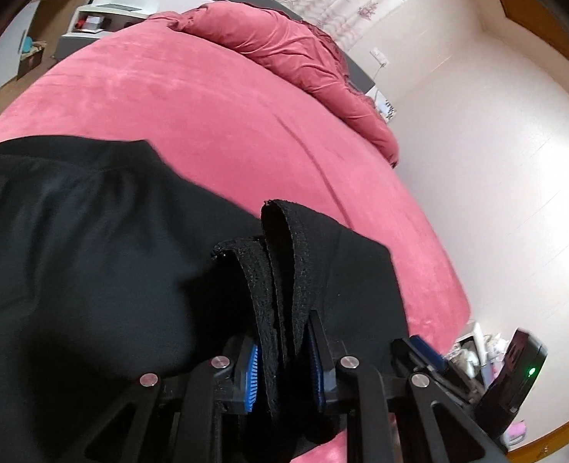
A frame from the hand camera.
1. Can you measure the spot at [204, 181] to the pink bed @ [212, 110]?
17.9 cm
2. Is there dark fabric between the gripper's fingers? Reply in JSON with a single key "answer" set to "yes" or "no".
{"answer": "yes"}
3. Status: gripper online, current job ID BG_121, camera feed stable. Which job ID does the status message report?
Job ID BG_121
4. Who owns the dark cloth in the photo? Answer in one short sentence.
I can't tell from the photo who owns the dark cloth.
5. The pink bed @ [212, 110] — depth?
33.3 cm
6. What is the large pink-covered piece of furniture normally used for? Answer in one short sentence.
It is normally used for sleeping or resting on.
